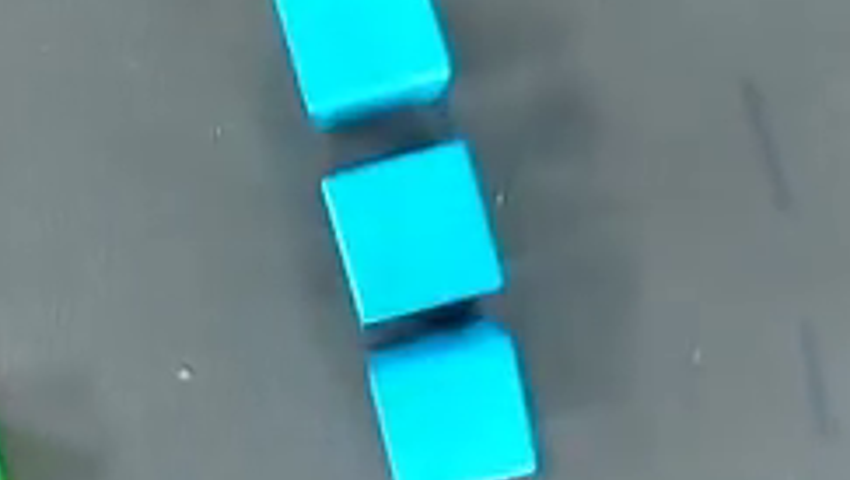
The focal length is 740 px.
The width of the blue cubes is 1 inch.
